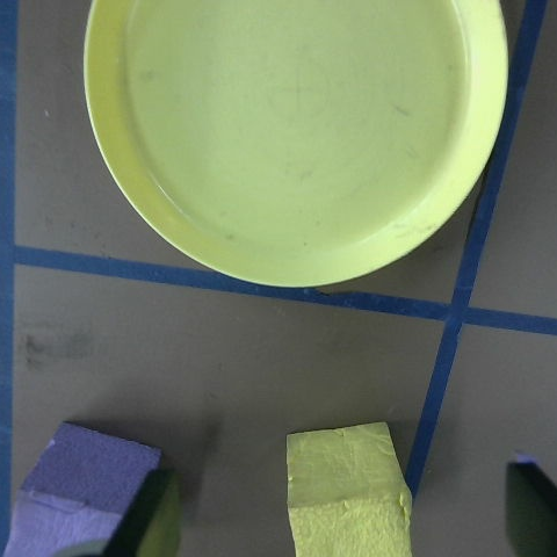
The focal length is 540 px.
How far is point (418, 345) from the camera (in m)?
0.30
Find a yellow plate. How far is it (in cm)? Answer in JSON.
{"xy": [296, 139], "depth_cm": 26.0}
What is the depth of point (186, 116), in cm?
25.4
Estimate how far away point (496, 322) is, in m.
0.29
